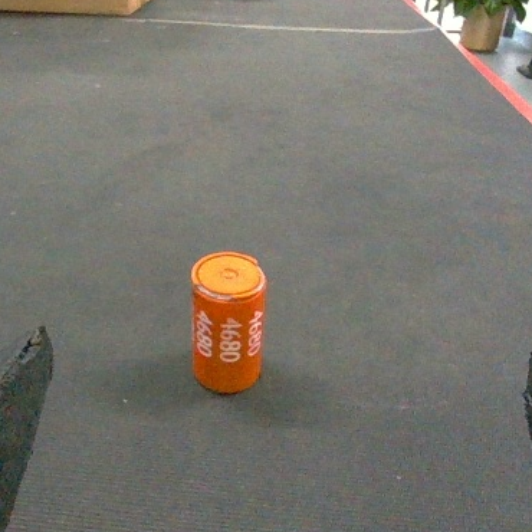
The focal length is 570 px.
(1) Width of the orange cap at (x=226, y=322) greater than 30 mm?
Solution: Yes.
(2) how long is the orange cap at (x=226, y=322)
Give it in mm. No need to be exact.
Solution: The length of the orange cap at (x=226, y=322) is about 90 mm.
